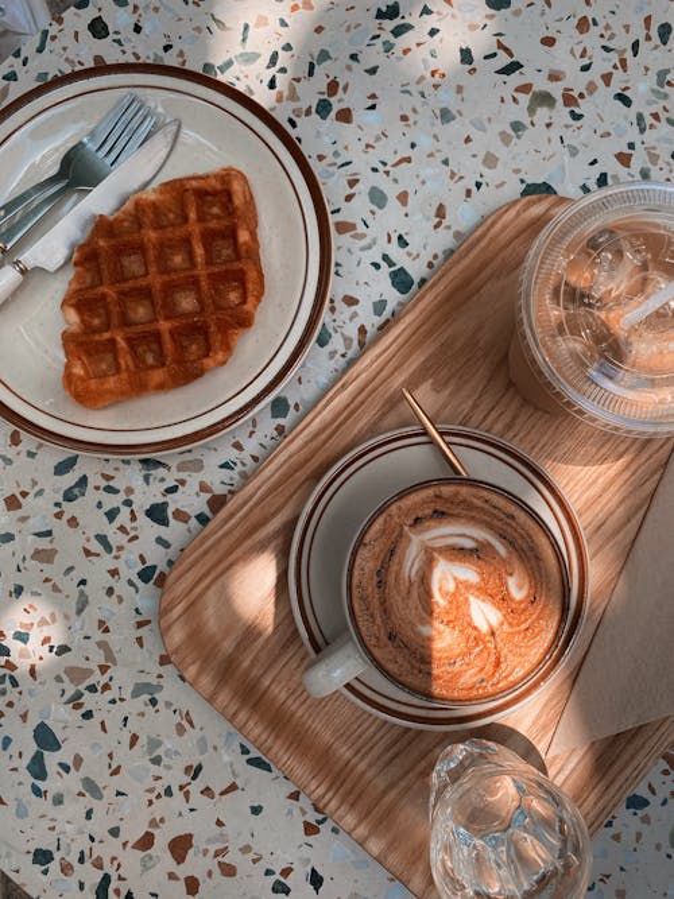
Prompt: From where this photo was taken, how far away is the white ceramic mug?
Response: 59.5 centimetres

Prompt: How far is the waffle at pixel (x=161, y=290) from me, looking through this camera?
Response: 67.3 centimetres

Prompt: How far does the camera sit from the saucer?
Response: 64.0 centimetres

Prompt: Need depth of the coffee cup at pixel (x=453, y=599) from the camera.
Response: 59.4 centimetres

